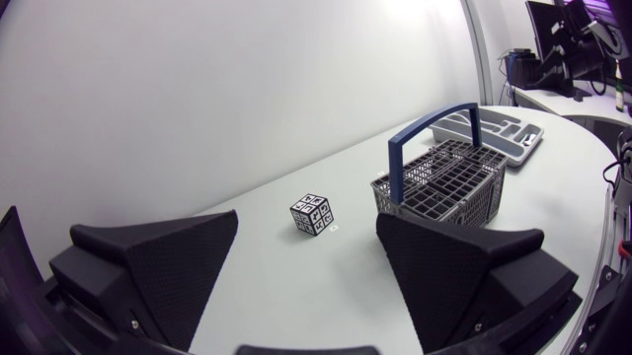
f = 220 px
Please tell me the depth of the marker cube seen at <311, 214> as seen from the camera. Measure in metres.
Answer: 0.440
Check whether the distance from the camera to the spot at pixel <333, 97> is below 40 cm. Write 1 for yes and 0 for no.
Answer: 0
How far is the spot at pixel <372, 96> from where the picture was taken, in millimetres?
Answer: 852
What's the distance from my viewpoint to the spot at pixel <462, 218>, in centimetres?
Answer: 24.5
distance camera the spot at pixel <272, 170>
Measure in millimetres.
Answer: 795
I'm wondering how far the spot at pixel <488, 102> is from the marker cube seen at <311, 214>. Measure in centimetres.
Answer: 103.5
